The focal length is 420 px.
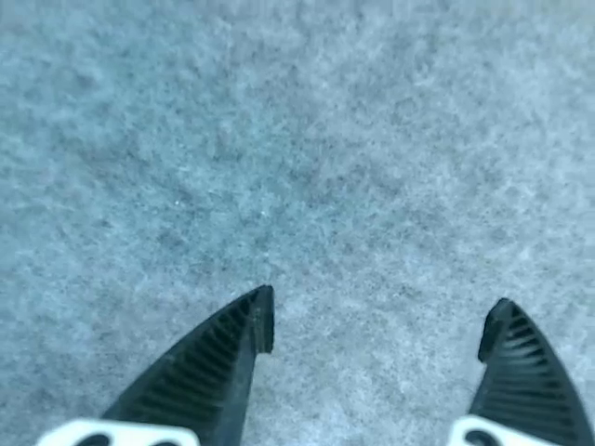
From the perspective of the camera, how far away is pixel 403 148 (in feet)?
0.432

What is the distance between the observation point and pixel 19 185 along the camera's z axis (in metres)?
0.123

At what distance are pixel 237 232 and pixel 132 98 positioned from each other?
0.163 ft

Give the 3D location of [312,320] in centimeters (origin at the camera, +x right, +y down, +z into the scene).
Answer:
(0.1, 3.1, 13.5)

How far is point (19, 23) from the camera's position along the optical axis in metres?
0.118

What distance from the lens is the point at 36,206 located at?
0.407ft

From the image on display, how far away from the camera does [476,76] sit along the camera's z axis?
0.131 metres

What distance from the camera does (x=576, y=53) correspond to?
134 millimetres

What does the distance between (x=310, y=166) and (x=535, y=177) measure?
73 millimetres

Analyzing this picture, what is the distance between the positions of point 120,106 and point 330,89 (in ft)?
0.204

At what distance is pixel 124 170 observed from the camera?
0.409 ft

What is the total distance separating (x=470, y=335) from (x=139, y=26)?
0.462ft

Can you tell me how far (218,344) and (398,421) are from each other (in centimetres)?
7.6

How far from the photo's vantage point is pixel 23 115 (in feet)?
0.397

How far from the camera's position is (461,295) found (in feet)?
0.456

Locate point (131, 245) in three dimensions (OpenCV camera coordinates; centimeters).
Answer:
(-5.4, 0.7, 12.8)

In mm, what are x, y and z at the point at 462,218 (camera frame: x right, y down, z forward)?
(49, -2, 136)

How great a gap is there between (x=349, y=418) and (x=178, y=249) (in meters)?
0.079
